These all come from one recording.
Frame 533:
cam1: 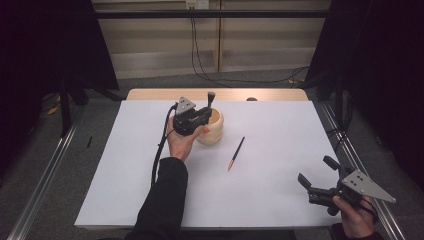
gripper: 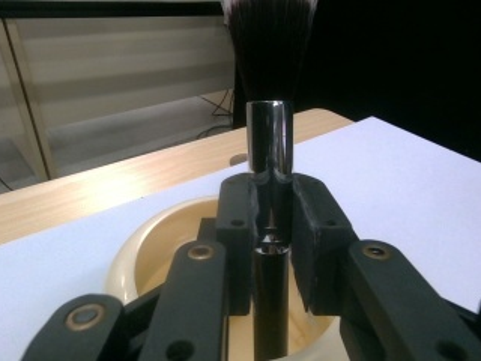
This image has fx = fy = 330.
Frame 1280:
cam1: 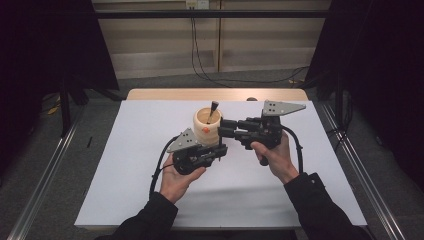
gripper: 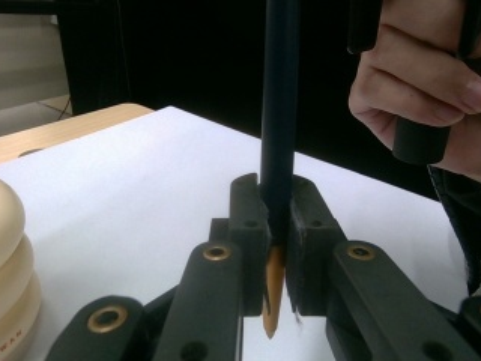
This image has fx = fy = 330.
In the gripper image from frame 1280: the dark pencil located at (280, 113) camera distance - 9 cm
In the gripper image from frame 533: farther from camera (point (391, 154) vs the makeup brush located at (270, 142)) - Point (391, 154)
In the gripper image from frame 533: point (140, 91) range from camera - 146 cm
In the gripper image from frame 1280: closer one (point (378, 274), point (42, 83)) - Point (378, 274)
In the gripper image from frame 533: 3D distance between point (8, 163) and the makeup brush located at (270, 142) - 157 cm
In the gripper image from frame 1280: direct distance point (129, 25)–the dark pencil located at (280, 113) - 147 cm
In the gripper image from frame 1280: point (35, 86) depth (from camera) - 152 cm
